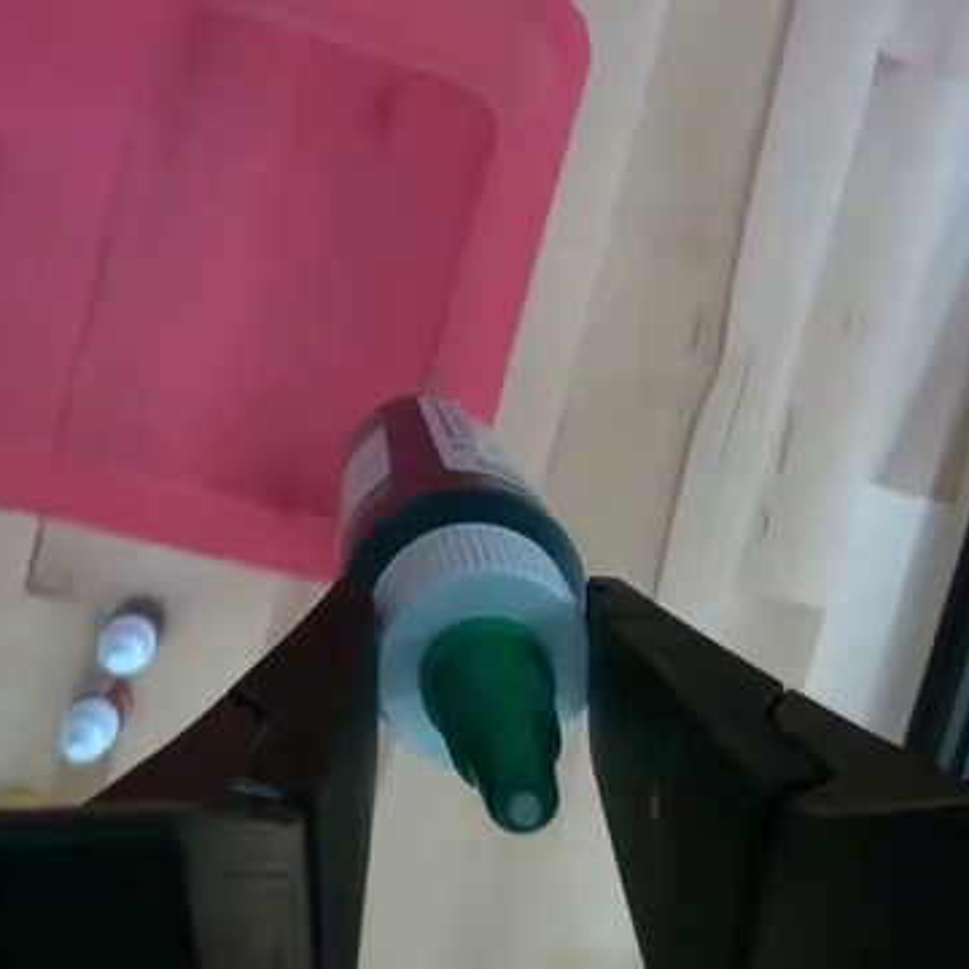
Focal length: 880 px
Edge to edge, the green cap spans 0.012 m.
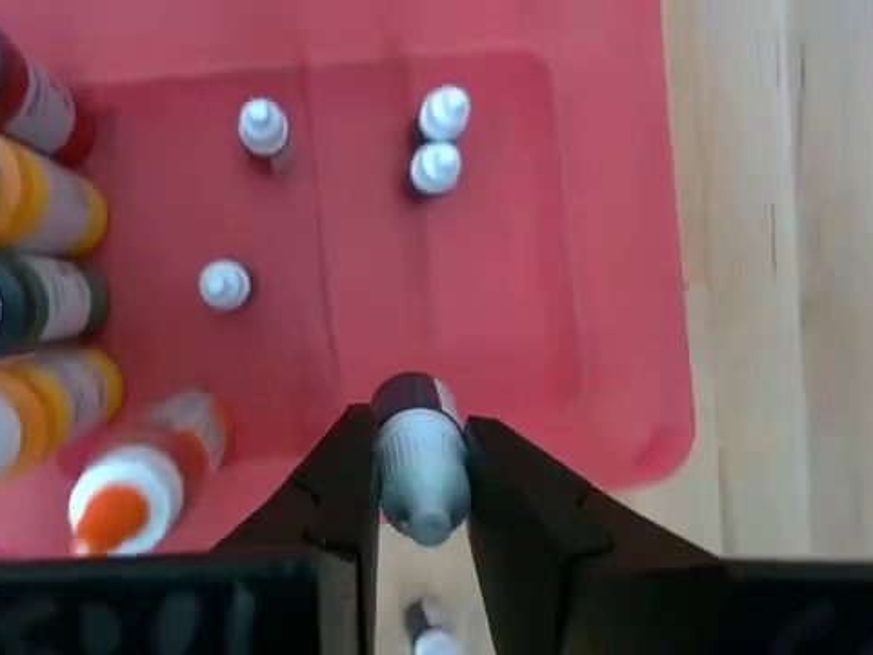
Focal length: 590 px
Edge to edge, the small white-capped bottle seen at (415, 412) spans 0.012 m.
